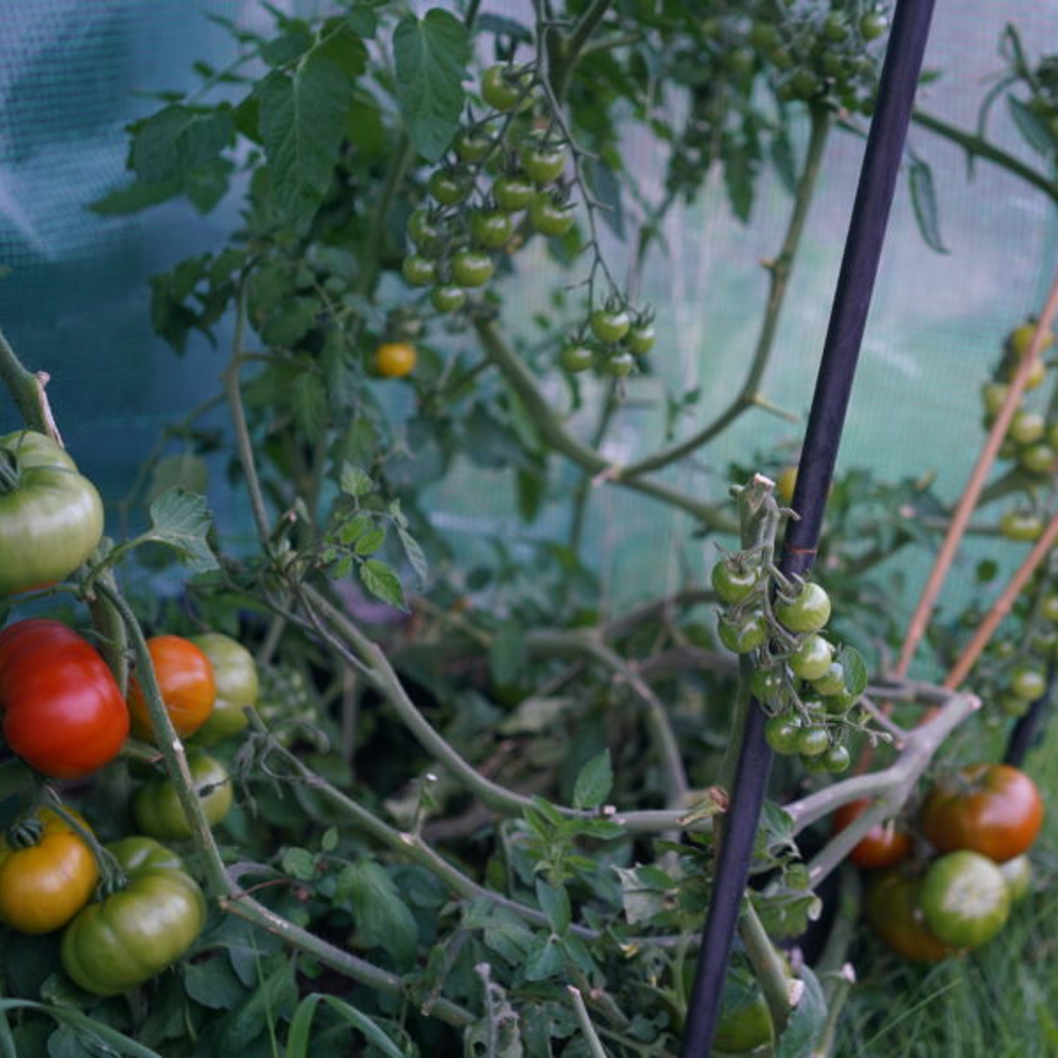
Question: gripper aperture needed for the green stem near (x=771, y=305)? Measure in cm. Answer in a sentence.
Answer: Measured across, the green stem near (x=771, y=305) comes to 0.9 centimeters.

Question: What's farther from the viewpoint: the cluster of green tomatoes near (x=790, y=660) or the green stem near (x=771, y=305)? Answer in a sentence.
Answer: Checking the cluster of green tomatoes near (x=790, y=660) against the green stem near (x=771, y=305), the farther from the camera turns out to be the green stem.

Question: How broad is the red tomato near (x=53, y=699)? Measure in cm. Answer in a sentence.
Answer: The red tomato near (x=53, y=699) has a width of 8.3 centimeters.

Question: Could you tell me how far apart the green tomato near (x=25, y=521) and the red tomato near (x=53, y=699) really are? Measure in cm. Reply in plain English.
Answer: Straight-line distance, the green tomato near (x=25, y=521) to the red tomato near (x=53, y=699): 12.3 centimeters.

